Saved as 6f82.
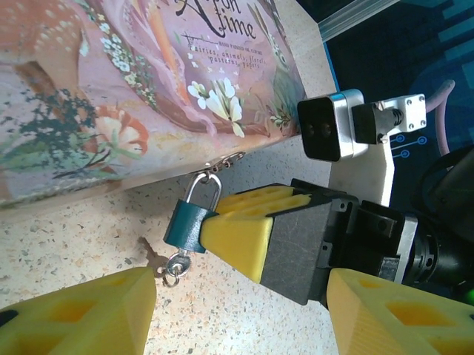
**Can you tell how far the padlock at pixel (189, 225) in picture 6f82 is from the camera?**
approx. 15.3 centimeters

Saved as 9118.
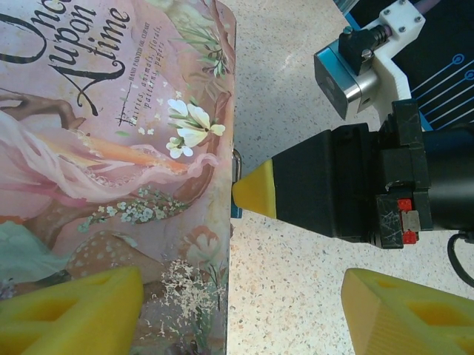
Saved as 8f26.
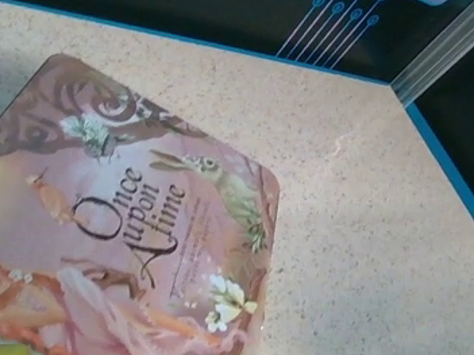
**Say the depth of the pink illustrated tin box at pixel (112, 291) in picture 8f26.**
approx. 26.9 centimeters

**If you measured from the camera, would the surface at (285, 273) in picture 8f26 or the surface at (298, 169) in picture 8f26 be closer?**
the surface at (285, 273) in picture 8f26

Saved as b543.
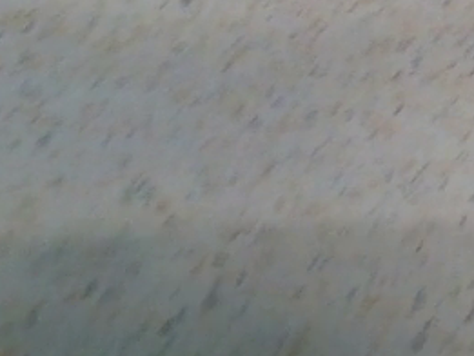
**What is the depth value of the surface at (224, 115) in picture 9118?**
approx. 16.1 centimeters

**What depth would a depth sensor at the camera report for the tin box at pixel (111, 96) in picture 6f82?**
approx. 9.3 centimeters

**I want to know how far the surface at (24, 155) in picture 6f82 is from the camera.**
approx. 7.2 centimeters

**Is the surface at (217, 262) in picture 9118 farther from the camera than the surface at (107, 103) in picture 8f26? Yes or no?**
no

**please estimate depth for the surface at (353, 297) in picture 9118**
approx. 8.5 centimeters

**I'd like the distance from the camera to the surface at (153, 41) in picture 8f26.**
approx. 56.2 centimeters

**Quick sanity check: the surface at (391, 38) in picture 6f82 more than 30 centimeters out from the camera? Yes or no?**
yes

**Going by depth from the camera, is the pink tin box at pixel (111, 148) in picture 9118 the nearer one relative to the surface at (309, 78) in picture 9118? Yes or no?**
yes

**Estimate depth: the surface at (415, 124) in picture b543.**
approx. 21.6 centimeters

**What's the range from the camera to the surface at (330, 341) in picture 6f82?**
approx. 33.3 centimeters

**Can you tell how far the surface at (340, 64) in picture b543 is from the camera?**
approx. 22.9 centimeters

